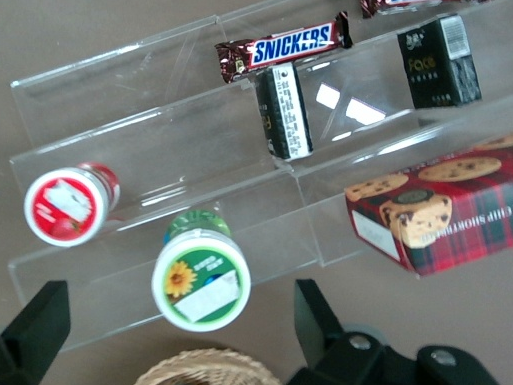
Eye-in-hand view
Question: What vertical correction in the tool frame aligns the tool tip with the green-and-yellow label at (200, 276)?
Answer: Down: 23 mm.

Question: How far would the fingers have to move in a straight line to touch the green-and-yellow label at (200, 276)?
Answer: 60 mm.

